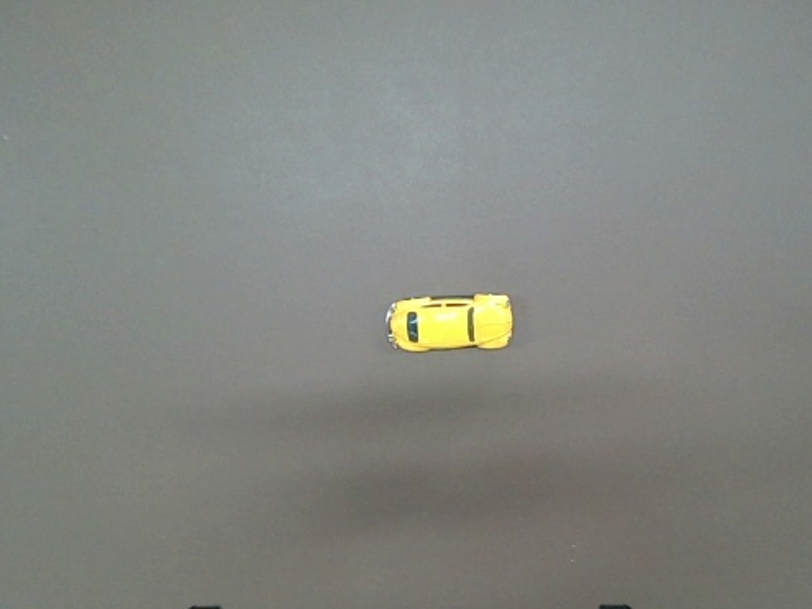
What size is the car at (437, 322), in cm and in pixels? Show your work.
True span: about 10.8 cm
Opposite edges: (386, 325), (512, 320)
Apparent span = sqrt((512 - 386)^2 + (325 - 320)^2) = 126 px
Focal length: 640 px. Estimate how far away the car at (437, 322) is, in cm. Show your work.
Distance from the camera = focal length * true span / apparent span = 640 * 10.8 / 126 = 54.9 cm
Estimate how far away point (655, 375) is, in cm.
58.1
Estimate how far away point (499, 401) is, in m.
0.580
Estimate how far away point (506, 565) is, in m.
0.616
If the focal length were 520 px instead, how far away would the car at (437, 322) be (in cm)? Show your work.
Distance from the camera = focal length * true span / apparent span = 520 * 10.8 / 126 = 44.6 cm
